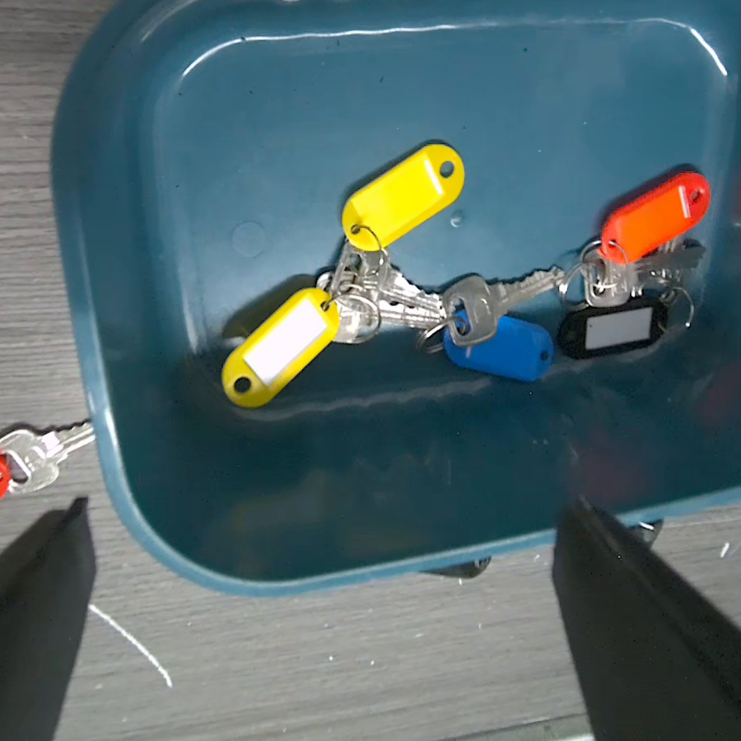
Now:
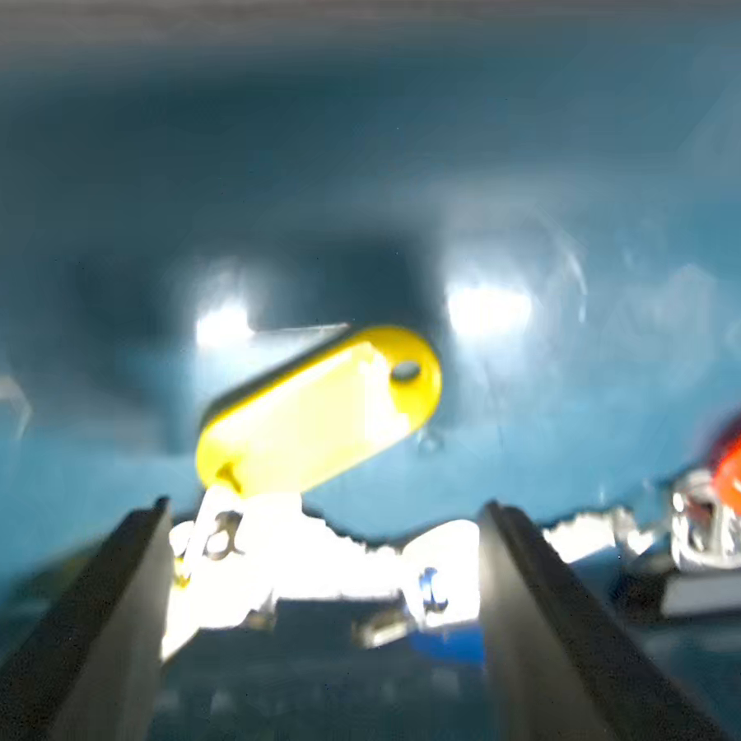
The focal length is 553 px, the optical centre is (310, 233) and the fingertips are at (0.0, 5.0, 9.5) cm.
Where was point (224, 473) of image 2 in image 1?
[355, 229]
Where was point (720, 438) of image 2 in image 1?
[600, 220]
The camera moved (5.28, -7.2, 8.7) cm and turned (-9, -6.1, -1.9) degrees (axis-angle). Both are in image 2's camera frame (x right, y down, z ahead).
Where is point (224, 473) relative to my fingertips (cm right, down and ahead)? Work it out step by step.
In image 1: (355, 229)
Lens distortion: small
Corrected for the turn = (355, 229) rotated by (9, 6.1, 1.9) degrees = (418, 143)
Shift in y = 143 - 473 = -330 px
Pixels from centre = 143 - 233 = -90 px
Depth = (focal length * move down - pixels from centre * move ahead) / shift = (553 * (-7.2) - (-90) * 8.7) / (-330) = (-3981.6 - (-783)) / (-330) = -3198.6 / (-330) = 9.7 cm
Right of the camera: about -1.5 cm
Down from the camera: about 3.9 cm
From the fingertips = (right, down, depth) - fingertips = (-1.5, 3.9, 9.7) - (0.0, 5.0, 9.5) = (-1.5, -1.1, 0.2) cm
If I closed now, would that point be between the fingertips? maybe
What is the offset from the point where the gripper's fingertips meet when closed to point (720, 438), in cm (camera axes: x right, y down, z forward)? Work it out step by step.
In image 1: (600, 220)
Lens distortion: small
Corrected for the turn = (600, 220) rotated by (9, 6.1, 1.9) degrees = (687, 140)
Shift in y = 140 - 438 = -298 px
Pixels from centre = 140 - 233 = -93 px
Depth = (focal length * move down - pixels from centre * move ahead) / shift = (553 * (-7.2) - (-93) * 8.7) / (-298) = (-3981.6 - (-809.1)) / (-298) = -3172.5 / (-298) = 10.6 cm
Right of the camera: about 7.9 cm
Down from the camera: about 3.7 cm
From the fingertips = (right, down, depth) - fingertips = (7.9, 3.7, 10.6) - (0.0, 5.0, 9.5) = (7.9, -1.3, 1.1) cm
If I closed now, would that point be between the fingertips? no
